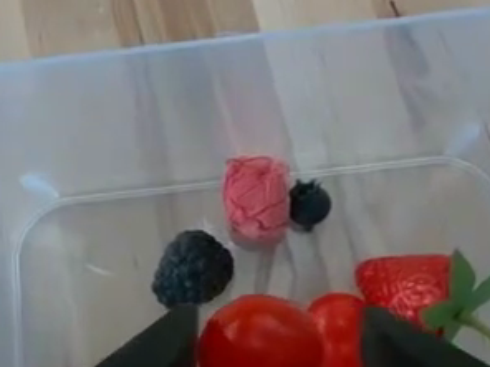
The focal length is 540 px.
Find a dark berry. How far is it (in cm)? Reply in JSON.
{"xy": [194, 270], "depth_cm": 16.1}
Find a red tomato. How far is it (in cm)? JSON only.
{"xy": [260, 349], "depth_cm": 10.2}
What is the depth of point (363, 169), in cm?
18.4
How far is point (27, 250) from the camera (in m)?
0.183
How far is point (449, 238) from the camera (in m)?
0.179
